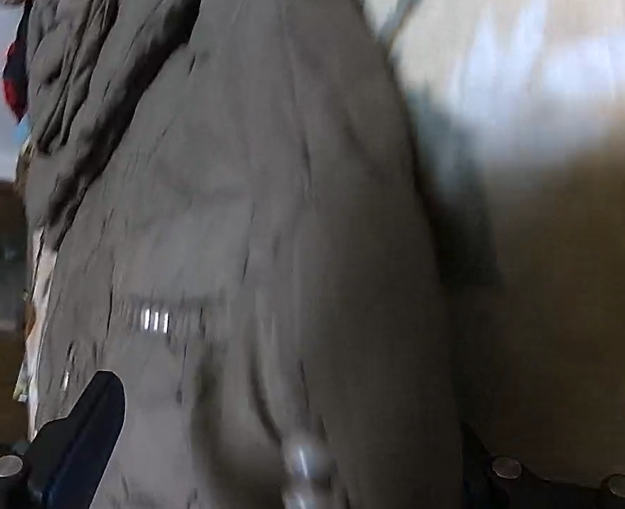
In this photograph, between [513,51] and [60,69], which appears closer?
[513,51]

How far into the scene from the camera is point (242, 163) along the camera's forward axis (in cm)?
14.5

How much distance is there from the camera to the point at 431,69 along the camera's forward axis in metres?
0.122

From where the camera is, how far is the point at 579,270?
84mm

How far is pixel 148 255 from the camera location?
0.204 metres

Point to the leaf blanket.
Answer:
(613,57)

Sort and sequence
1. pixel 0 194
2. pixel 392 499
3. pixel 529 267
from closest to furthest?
pixel 392 499, pixel 529 267, pixel 0 194

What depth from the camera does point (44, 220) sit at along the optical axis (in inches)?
16.36

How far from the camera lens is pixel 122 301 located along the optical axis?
0.722 ft

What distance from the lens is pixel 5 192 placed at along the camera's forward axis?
1.286 meters

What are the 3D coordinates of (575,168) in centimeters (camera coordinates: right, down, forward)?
(6.1, -1.9, 8.5)

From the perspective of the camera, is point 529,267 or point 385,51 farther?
point 385,51

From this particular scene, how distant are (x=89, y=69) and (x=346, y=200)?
1.023 ft

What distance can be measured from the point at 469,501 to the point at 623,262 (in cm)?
5.8

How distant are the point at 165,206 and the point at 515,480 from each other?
185 mm

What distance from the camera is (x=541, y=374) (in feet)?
0.290

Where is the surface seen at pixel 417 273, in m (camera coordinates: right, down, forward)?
(0.022, 0.004, 0.090)

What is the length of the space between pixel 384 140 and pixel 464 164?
0.025m
